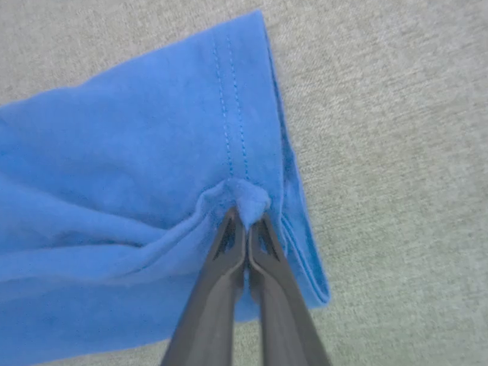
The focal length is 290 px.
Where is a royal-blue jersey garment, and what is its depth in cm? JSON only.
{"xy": [41, 211], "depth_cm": 11.1}
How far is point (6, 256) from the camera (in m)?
0.115
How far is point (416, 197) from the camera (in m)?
0.098
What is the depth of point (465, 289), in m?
0.097
